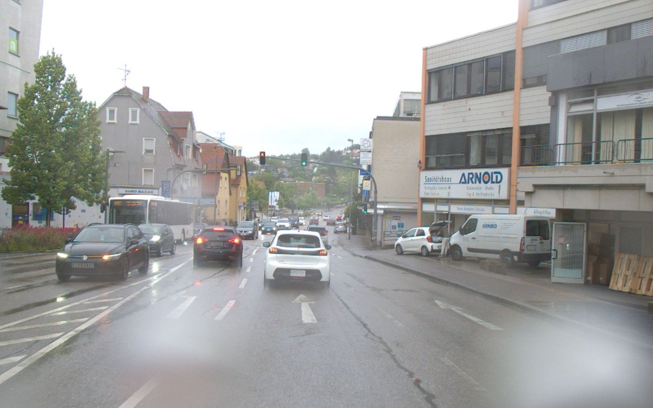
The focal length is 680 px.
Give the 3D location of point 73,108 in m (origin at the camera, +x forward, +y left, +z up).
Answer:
(47.91, 17.73, 6.34)

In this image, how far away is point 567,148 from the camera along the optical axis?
24778 mm

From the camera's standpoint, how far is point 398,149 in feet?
200

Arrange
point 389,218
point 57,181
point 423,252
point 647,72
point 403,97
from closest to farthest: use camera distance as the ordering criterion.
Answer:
point 647,72 < point 423,252 < point 57,181 < point 389,218 < point 403,97

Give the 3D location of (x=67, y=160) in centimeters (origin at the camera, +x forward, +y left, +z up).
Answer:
(4645, 1762, 283)

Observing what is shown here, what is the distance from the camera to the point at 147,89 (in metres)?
70.9

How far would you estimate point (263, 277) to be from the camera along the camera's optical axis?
16261mm

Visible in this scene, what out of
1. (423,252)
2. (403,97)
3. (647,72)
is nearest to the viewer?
(647,72)

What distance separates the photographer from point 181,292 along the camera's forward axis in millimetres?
15669

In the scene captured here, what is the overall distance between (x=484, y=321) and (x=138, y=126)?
59.5 metres

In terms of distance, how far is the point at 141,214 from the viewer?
40.3m

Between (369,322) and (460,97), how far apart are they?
32.7 m

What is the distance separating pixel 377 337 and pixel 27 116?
4116 centimetres

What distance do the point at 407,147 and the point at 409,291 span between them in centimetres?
4426

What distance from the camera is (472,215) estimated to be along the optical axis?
3240cm

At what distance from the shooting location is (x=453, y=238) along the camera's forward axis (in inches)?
1314

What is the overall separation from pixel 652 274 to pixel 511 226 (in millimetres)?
8828

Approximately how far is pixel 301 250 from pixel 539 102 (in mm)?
20701

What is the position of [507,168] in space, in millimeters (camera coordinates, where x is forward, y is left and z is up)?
(34358, -9152, 1682)

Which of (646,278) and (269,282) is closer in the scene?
(269,282)

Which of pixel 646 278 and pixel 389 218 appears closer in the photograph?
pixel 646 278

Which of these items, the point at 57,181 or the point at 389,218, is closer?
the point at 57,181

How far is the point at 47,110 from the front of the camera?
44791 millimetres
